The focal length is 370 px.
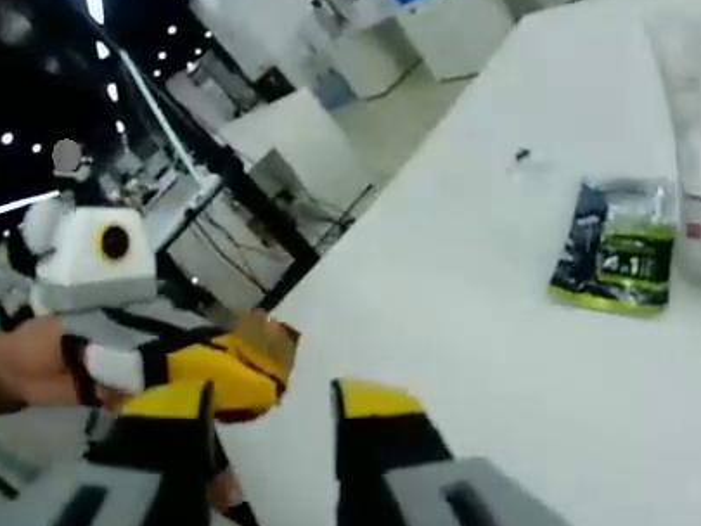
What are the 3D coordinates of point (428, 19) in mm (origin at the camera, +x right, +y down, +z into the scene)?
(683, -1763, 2240)

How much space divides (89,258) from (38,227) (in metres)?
0.04

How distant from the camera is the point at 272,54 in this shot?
3655 mm

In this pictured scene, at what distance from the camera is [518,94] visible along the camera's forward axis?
1.740ft

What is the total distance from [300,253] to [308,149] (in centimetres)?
125.1

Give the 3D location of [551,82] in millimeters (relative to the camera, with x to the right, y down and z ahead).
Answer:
(357, -281, 489)

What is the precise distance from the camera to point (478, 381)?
27.3cm

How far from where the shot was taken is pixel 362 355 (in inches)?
14.43

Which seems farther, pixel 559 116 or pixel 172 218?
pixel 172 218

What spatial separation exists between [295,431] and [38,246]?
11.15 inches

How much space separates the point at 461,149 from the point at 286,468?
1.597ft

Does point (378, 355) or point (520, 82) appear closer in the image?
point (378, 355)

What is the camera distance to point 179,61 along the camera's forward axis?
434.6cm

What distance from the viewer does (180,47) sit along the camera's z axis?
424.0 cm

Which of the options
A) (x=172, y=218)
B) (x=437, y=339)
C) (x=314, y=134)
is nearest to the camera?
(x=437, y=339)

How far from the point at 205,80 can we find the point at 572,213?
5366mm

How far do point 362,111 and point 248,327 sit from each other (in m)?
3.64

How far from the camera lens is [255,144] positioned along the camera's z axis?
5.855ft

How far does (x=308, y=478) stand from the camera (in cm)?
28.4

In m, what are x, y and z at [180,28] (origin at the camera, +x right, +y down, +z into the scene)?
(-2.328, -3.409, 4.028)

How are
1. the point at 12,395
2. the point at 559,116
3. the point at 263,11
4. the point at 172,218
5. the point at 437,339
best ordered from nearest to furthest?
1. the point at 12,395
2. the point at 437,339
3. the point at 559,116
4. the point at 172,218
5. the point at 263,11

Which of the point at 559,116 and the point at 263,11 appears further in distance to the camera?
the point at 263,11

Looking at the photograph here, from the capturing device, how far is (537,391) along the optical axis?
0.773 ft
